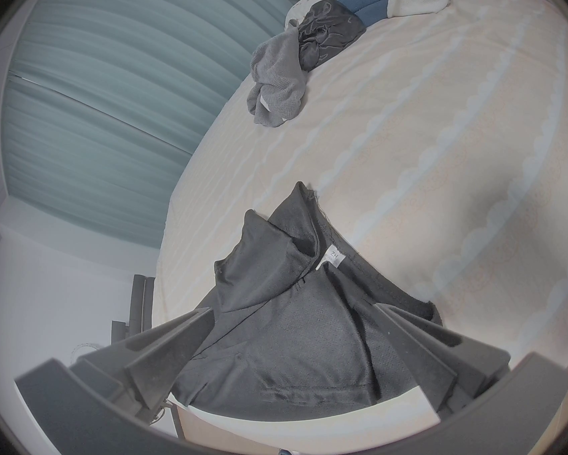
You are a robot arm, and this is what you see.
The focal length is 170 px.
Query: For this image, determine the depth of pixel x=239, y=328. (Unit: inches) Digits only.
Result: 8.8
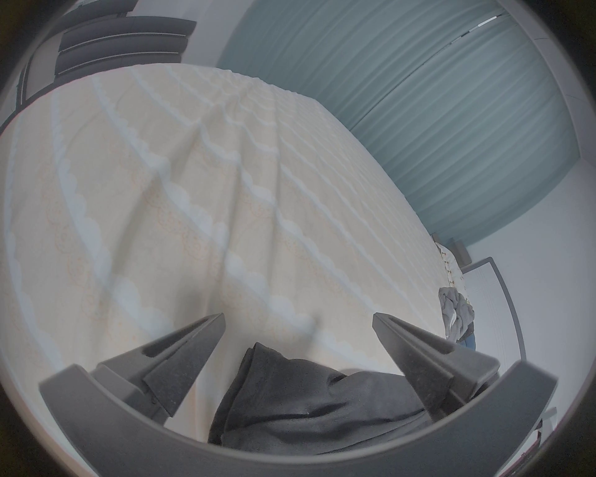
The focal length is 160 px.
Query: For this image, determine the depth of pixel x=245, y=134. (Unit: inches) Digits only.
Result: 8.1
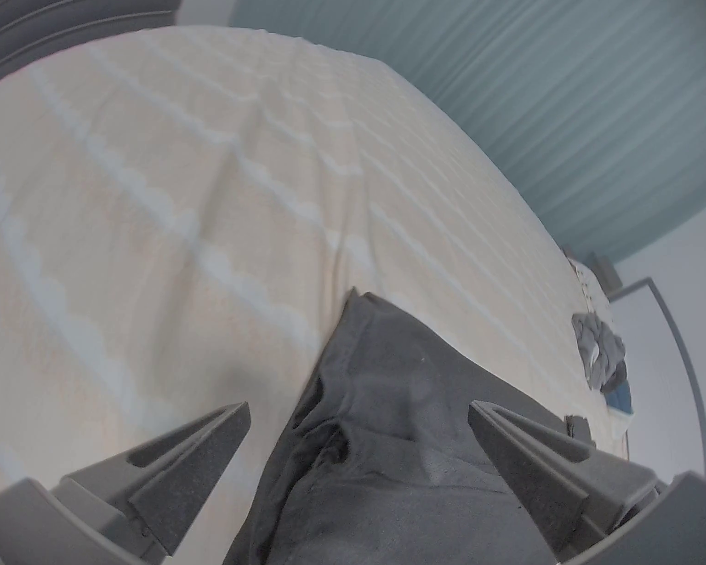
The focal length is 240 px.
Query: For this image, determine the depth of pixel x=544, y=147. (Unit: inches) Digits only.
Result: 40.5
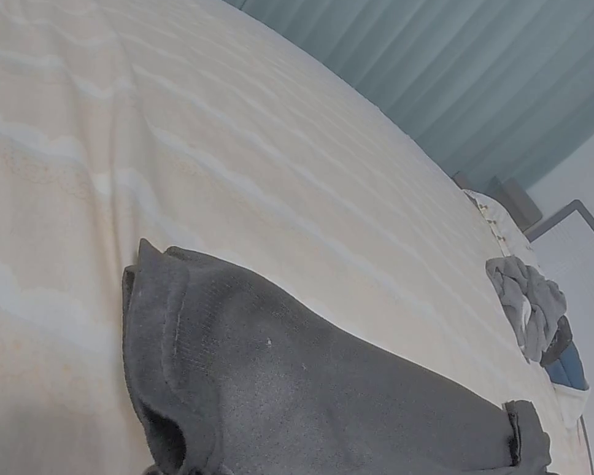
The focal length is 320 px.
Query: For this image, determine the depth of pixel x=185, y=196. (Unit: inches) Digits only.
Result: 6.6
